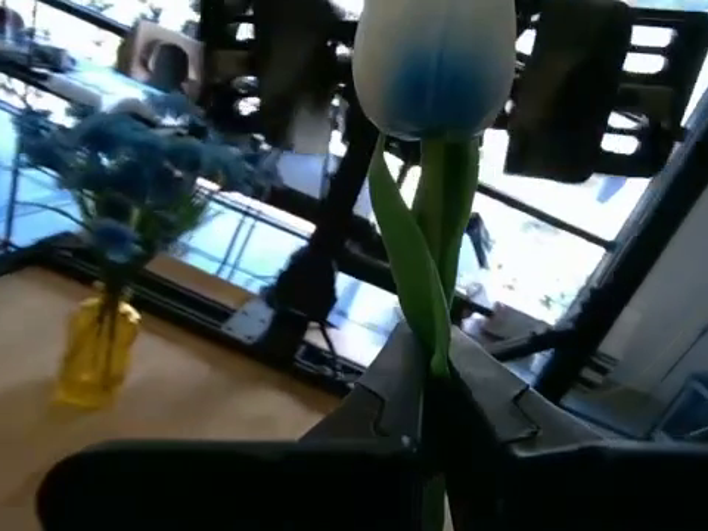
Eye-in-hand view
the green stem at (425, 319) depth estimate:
0.1 m
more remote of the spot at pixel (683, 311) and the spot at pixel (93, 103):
The spot at pixel (683, 311)
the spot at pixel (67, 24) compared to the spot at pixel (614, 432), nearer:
The spot at pixel (614, 432)
